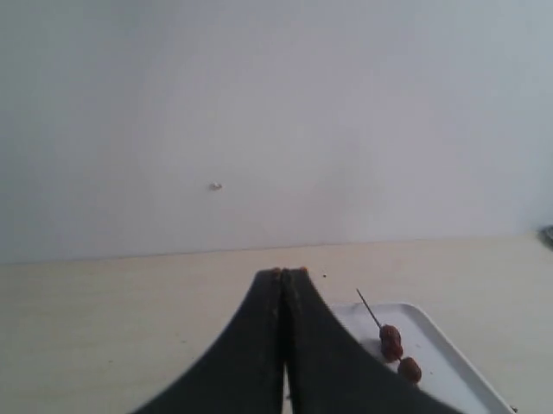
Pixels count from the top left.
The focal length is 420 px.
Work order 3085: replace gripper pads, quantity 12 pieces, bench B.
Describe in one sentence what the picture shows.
A dark gripper reaches over a light wooden surface toward a pale tray holding a couple of small dark red objects and a thin dark stick, with a plain pale wall behind.
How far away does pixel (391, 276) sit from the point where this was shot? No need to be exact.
29 in.
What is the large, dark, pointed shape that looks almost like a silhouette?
It is the gripper of the robot or hand-held tool that carries the camera.
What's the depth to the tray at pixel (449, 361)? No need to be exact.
21 in.
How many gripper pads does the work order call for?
The work order calls for 12 pieces.
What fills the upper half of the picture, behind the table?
A plain pale wall
